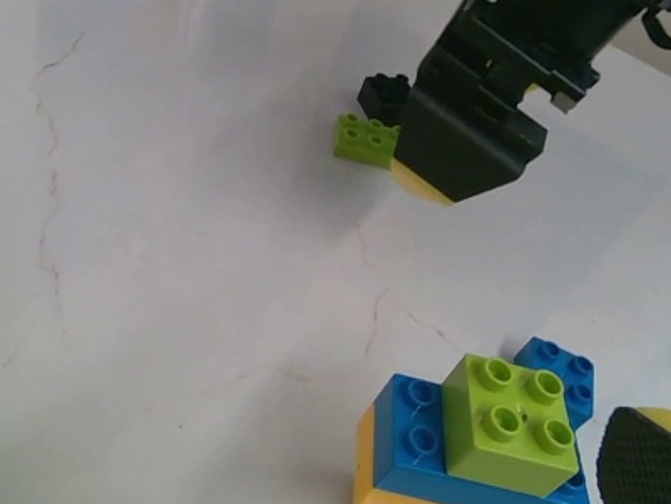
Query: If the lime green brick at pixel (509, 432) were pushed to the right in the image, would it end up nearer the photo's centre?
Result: no
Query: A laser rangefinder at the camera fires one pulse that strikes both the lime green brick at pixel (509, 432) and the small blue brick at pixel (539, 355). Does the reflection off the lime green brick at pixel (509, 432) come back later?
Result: no
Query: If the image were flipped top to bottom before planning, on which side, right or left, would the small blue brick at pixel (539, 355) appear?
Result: right
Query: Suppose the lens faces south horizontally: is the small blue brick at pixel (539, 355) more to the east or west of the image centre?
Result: west
